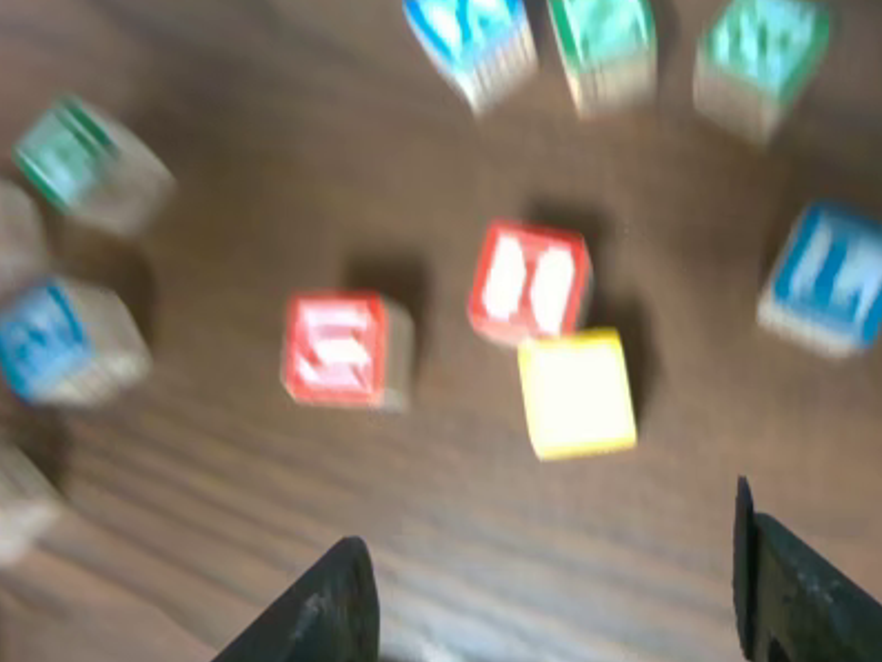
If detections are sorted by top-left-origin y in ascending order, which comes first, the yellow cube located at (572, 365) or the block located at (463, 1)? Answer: The block.
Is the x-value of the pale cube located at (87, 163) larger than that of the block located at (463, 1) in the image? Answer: No.
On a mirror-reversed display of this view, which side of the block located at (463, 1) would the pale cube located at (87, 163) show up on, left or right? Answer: Right.
